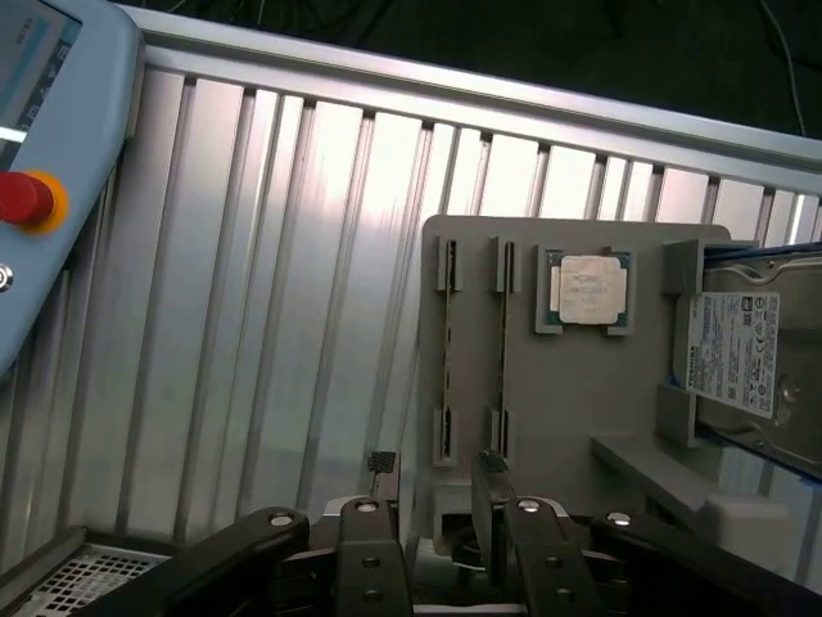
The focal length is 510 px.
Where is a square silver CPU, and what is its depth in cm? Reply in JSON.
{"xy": [586, 287], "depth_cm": 32.2}
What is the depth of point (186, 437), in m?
0.337
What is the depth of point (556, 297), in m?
0.323
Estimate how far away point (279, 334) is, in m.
0.337
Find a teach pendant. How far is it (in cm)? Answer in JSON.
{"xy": [59, 153], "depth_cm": 29.2}
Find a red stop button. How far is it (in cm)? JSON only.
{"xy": [25, 201], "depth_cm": 27.4}
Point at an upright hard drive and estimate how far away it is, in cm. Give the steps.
Location: (744, 347)
Endpoints: (748, 250), (748, 447)
Size in pixels = 447 - 250 = 197 px
Actual size ≈ 10.5 cm
Distance = focal length * actual size / size in pixels = 510 * 10.5 / 197 = 27.2 cm
